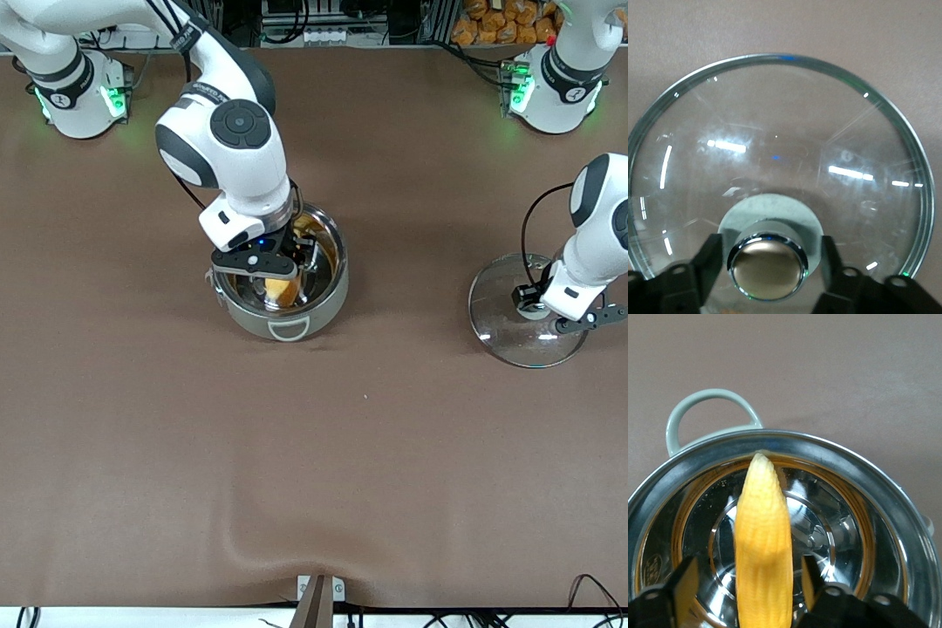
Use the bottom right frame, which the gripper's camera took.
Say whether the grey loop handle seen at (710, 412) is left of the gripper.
yes

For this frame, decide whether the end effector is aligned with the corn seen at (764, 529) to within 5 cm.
yes

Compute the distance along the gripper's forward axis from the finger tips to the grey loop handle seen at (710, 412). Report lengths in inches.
5.7 in

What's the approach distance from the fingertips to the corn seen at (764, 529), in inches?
0.3 in

